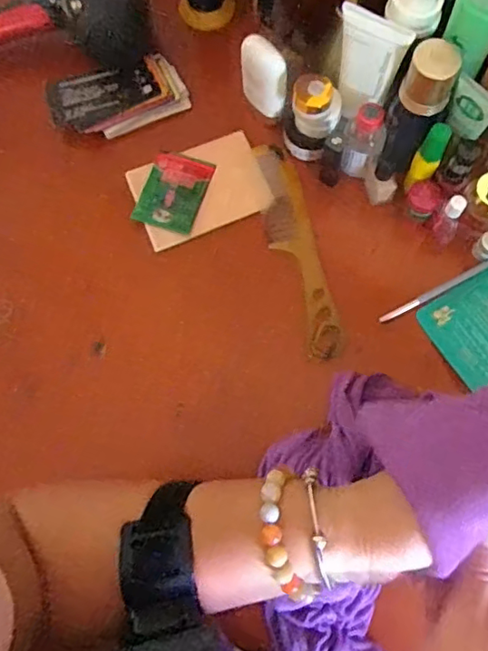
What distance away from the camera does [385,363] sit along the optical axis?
505 mm

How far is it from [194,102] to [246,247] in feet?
0.550

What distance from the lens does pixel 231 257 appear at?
53.2 cm

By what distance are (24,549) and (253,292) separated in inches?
10.79

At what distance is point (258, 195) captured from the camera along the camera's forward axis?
53.4cm

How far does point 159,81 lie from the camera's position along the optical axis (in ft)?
1.804

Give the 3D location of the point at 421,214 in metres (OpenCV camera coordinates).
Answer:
(0.164, -0.103, 0.508)

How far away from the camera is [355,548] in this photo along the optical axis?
28.7 cm

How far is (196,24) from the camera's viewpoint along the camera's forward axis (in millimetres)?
573

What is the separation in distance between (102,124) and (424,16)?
0.316 m

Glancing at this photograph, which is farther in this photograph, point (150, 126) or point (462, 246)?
point (150, 126)

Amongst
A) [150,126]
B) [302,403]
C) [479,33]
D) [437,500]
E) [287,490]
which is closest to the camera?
[437,500]

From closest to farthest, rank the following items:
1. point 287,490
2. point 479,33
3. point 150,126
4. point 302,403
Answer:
point 287,490 < point 479,33 < point 302,403 < point 150,126

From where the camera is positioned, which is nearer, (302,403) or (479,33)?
(479,33)

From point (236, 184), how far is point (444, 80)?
21.6 centimetres

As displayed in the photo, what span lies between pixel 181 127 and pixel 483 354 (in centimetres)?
36.3

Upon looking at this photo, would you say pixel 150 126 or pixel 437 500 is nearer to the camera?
pixel 437 500

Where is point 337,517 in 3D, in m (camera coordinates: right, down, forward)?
(0.047, 0.092, 0.292)

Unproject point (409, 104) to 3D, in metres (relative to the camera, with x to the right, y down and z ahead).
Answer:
(0.137, -0.183, 0.444)

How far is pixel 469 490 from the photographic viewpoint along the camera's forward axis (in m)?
0.270

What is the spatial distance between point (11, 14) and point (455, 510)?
0.617m

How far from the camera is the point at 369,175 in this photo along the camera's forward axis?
1.683 feet

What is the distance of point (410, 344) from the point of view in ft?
1.662
